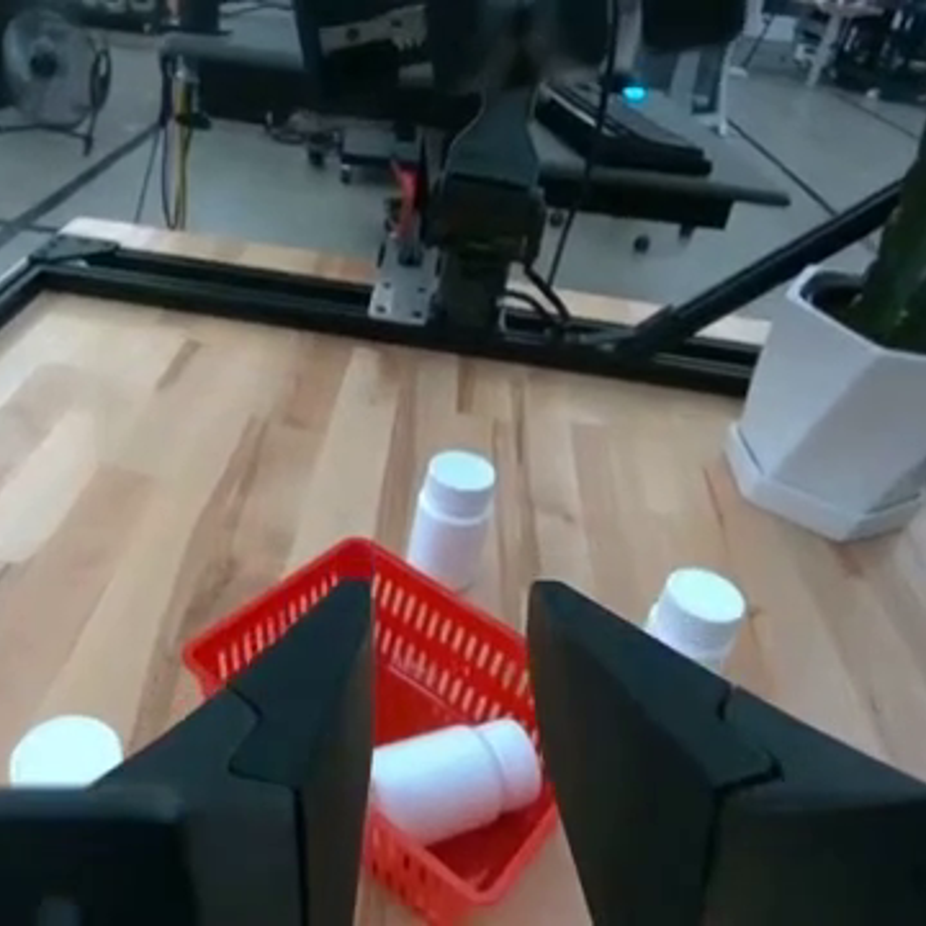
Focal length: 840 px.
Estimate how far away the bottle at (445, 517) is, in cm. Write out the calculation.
Physical span: about 4.1 cm
Edges: (415, 511), (490, 527)
Span in the image = sqrt((490 - 415)^2 + (527 - 511)^2) = 77 px
Depth = focal length * physical span / span in the image = 840 * 4.1 / 77 = 44.7 cm
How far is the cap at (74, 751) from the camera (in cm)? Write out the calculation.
Physical span: about 3.5 cm
Edges: (14, 751), (122, 751)
Span in the image = 122 - 14 = 108 px
Depth = focal length * physical span / span in the image = 840 * 3.5 / 108 = 27.2 cm
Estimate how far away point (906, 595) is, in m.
0.507
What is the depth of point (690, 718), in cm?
6.8
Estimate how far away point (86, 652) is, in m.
0.400
